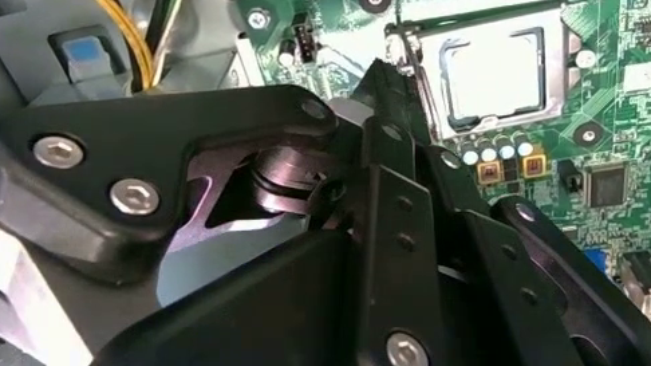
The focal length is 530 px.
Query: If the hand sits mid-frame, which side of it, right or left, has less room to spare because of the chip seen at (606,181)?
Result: right
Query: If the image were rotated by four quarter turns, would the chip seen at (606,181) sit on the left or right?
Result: right
